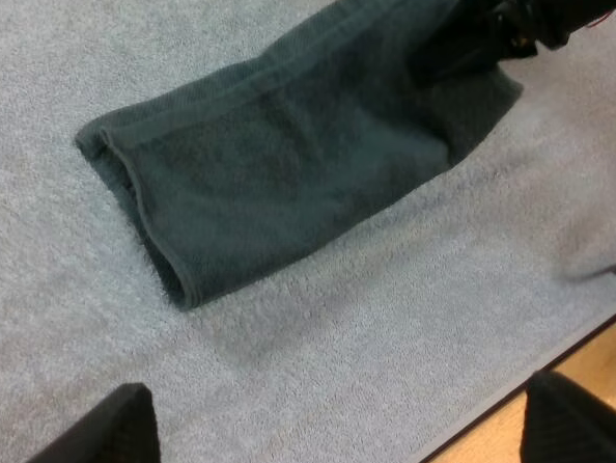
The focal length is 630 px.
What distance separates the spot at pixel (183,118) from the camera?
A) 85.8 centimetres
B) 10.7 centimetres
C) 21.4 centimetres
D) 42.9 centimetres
D
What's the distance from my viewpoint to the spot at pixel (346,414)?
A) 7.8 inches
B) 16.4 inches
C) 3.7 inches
B
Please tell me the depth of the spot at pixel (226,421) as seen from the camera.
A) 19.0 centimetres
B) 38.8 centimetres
B
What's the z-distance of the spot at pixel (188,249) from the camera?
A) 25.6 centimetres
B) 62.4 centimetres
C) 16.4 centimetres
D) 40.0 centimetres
D
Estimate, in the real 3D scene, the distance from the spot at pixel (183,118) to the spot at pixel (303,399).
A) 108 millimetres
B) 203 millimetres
B
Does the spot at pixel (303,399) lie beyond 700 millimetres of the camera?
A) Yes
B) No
B
